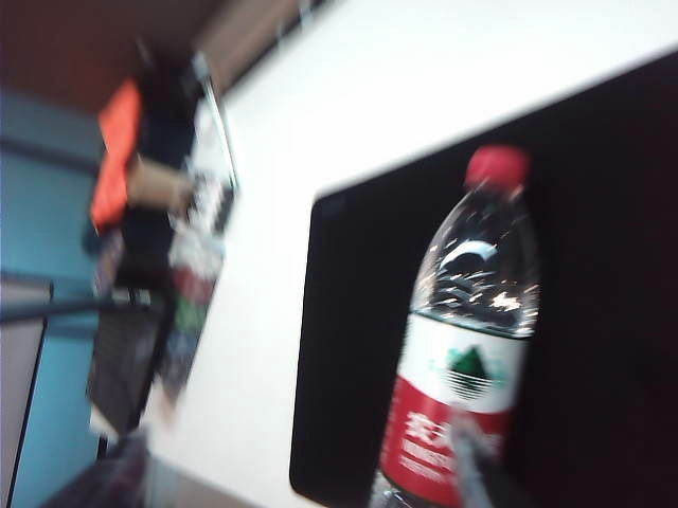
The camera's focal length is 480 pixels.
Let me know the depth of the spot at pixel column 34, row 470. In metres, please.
approx. 1.489 metres

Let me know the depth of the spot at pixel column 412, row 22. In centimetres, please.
approx. 44.7 centimetres

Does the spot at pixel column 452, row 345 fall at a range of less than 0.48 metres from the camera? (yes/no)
yes

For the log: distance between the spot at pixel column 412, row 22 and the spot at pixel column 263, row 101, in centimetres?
approx. 29.1 centimetres

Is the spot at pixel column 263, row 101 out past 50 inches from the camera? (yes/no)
no

